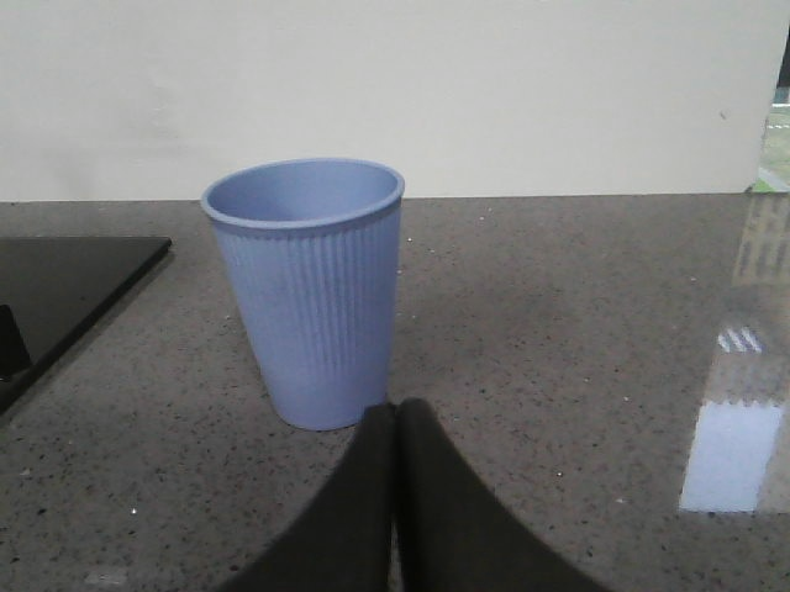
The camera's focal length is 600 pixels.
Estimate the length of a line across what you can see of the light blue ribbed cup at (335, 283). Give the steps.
Physical size ≈ 6.7 cm
Endpoints: (242, 316), (396, 262)
Size in pixels = sqrt((396 - 242)^2 + (316 - 262)^2) = 163 px
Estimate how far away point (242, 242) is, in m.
0.224
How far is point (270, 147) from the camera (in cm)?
53.4
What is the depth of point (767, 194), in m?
0.509
